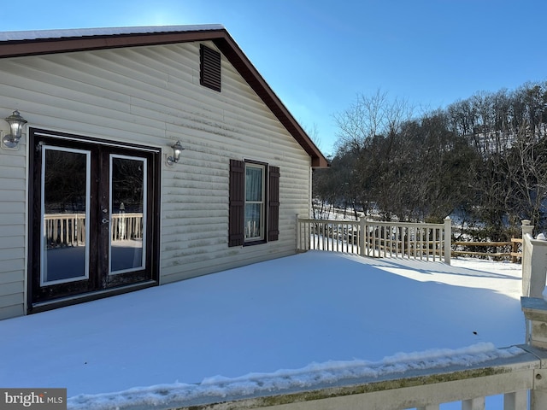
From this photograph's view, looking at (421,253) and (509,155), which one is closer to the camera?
(421,253)

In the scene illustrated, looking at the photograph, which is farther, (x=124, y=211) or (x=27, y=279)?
(x=124, y=211)

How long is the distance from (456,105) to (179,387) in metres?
24.8

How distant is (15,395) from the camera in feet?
4.68

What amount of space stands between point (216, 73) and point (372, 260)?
4.93 m

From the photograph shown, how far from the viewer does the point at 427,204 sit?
16.0m

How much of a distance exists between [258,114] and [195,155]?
2096mm

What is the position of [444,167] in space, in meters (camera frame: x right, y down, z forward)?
(8.74, -1.90, 17.11)

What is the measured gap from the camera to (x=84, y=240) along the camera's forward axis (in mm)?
4082

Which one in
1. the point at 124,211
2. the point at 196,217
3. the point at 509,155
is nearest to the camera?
the point at 124,211

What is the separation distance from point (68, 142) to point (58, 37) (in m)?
1.12

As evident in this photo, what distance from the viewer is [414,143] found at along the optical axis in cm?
1680

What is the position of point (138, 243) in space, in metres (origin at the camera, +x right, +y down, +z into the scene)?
(-1.93, 0.54, 4.79)

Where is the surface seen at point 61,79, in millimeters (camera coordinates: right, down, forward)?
(-2416, -1430, 3830)

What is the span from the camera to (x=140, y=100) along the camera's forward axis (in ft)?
15.4

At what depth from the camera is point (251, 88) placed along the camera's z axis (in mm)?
6895

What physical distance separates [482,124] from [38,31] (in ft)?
72.4

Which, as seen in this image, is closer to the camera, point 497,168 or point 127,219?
point 127,219

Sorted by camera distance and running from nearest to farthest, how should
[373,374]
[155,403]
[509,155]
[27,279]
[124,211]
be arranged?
[155,403], [373,374], [27,279], [124,211], [509,155]

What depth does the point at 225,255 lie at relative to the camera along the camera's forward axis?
623 centimetres

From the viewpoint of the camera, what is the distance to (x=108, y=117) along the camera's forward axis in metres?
4.29

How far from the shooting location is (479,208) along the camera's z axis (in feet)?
49.9

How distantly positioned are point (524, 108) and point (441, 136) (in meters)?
4.55
